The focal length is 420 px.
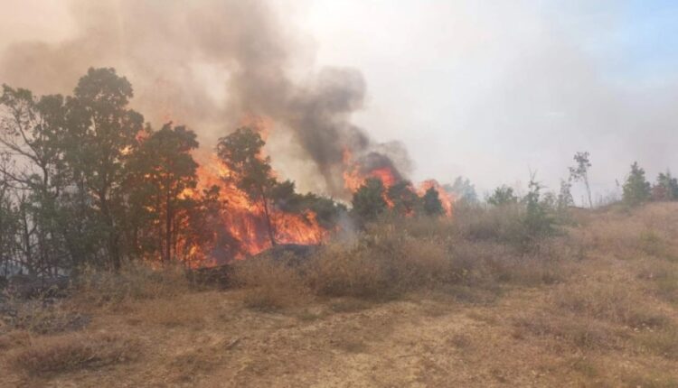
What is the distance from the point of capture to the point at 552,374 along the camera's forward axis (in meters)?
4.91

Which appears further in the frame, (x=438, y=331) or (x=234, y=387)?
(x=438, y=331)

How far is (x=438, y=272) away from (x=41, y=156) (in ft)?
51.6

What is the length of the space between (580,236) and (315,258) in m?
9.06

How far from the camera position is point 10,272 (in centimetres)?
1734

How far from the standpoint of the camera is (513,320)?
6.79 meters

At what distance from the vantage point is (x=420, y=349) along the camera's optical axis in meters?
5.78

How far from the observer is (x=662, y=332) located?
607 cm

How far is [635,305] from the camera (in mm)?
7094

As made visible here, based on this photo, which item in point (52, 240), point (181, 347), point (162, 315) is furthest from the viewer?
point (52, 240)

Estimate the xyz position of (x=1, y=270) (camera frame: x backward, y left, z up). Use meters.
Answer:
(-16.91, 13.71, -3.10)

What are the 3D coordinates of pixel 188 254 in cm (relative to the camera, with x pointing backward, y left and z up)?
(-2012, 727, -290)

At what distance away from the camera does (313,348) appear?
5.80 meters

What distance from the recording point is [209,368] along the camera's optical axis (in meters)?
5.13

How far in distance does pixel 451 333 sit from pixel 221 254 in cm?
2051

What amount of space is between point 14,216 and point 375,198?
1992 cm

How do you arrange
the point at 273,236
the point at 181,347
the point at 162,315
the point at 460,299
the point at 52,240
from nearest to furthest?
the point at 181,347, the point at 162,315, the point at 460,299, the point at 52,240, the point at 273,236

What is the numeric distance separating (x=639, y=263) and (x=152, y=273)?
11.3m

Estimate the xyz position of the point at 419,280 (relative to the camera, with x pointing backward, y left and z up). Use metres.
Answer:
(-9.02, -1.73, -1.87)

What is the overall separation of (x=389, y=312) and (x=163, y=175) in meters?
13.8

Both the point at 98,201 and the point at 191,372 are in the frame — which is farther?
the point at 98,201

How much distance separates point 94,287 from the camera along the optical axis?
8.30 meters

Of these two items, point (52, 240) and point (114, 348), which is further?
point (52, 240)
